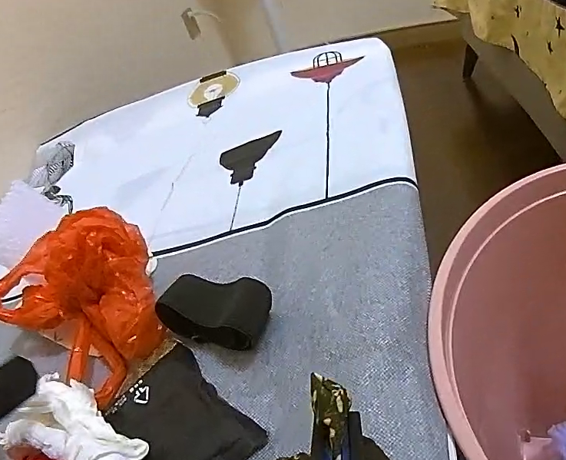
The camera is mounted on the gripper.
From the camera's viewpoint, the farther of the spot at pixel 534,141 and the spot at pixel 539,279 is the spot at pixel 534,141.
From the camera's viewpoint, the farther of the spot at pixel 477,279 and the spot at pixel 559,44 is the spot at pixel 559,44.
From the camera's viewpoint, the farther of the spot at pixel 117,345 and the spot at pixel 305,404 is the spot at pixel 117,345.
The camera is separated from the spot at pixel 351,316 by 20.7 centimeters.
